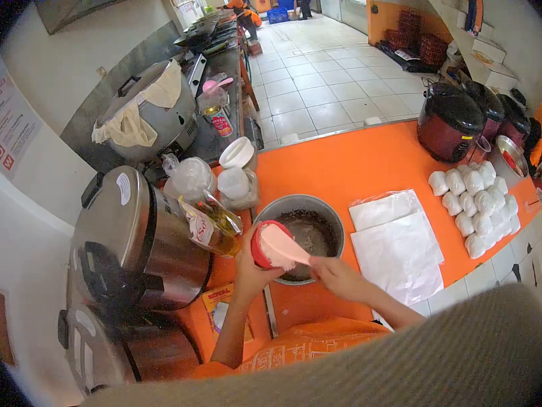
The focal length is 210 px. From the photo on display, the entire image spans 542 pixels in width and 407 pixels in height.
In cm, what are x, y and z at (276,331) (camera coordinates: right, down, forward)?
(1.4, 36.4, 51.3)

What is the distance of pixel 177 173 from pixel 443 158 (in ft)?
3.14

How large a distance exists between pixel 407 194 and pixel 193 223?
2.108 feet

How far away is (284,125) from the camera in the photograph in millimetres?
2023

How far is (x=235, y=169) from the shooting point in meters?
0.65

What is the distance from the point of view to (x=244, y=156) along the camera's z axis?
0.69 meters

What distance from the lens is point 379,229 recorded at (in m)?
0.57

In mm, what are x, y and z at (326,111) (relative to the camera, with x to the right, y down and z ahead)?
(577, -973, 1988)

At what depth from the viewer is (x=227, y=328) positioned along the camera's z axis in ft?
1.17

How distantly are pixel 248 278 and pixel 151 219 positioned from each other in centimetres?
24.6

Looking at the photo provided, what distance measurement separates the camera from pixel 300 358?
0.22 meters

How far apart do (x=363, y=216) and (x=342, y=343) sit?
445 millimetres

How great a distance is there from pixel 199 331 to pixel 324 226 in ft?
1.74

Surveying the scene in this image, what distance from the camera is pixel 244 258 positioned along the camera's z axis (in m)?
0.36

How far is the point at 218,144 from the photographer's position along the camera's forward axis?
3.088ft

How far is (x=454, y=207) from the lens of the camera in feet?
1.59

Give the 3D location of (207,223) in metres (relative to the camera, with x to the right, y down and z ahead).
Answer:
(-0.159, 0.050, 0.504)

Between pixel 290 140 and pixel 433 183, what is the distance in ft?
1.91
